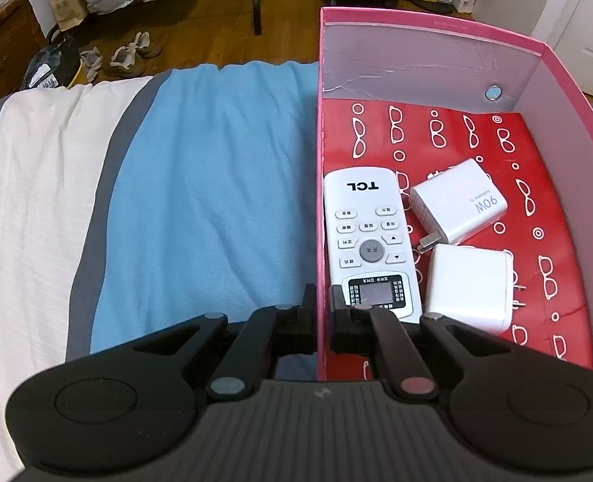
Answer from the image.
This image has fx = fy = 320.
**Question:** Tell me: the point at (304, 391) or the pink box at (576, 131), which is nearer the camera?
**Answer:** The point at (304, 391) is closest.

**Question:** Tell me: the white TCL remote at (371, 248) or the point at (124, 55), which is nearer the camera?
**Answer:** The white TCL remote at (371, 248) is closest.

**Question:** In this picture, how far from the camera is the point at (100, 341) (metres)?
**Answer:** 0.213 metres or so.

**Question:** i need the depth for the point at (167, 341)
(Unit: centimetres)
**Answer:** 8.0 centimetres from the camera.

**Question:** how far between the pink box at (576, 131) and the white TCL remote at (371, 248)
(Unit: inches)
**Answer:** Estimated: 7.8 inches.

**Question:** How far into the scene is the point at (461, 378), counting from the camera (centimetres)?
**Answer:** Estimated at 6.1 centimetres.

